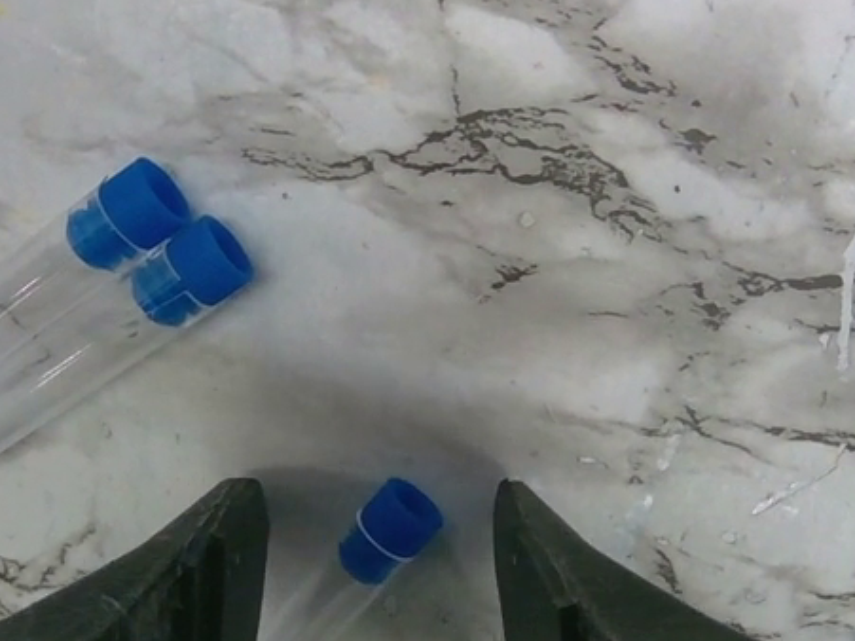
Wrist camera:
For my lab report, what is the width of the blue cap at pixel (399, 524)?
Roughly 0.012 metres
Check the length of the blue cap at pixel (399, 524).
Roughly 0.020 metres
What's the range from the camera to the blue cap at pixel (399, 524)?
Roughly 0.146 metres
